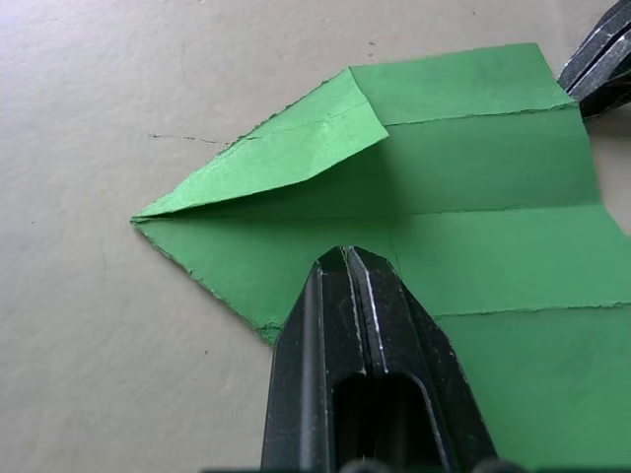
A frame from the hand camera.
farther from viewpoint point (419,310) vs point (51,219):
Point (51,219).
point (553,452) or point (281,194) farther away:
Point (281,194).
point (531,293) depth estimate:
0.10 m.
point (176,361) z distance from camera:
0.09 m.
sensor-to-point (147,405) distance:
0.08 m.
